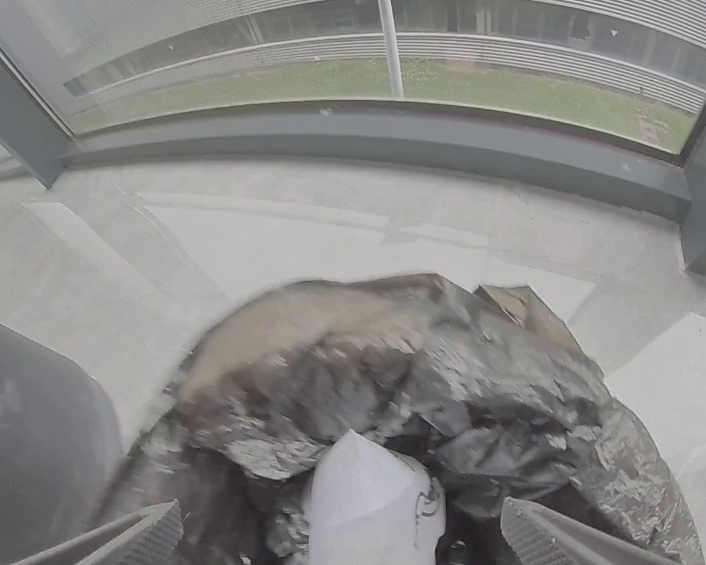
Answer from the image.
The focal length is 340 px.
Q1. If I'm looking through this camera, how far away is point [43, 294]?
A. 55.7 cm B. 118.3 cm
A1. A. 55.7 cm

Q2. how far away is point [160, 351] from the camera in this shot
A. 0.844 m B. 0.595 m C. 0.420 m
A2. C. 0.420 m

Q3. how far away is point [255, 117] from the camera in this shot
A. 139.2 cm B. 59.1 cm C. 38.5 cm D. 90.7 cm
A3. B. 59.1 cm

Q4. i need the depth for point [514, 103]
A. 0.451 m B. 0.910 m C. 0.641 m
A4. A. 0.451 m

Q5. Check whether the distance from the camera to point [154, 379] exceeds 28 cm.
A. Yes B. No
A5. A. Yes

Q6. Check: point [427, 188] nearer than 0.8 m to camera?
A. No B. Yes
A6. B. Yes

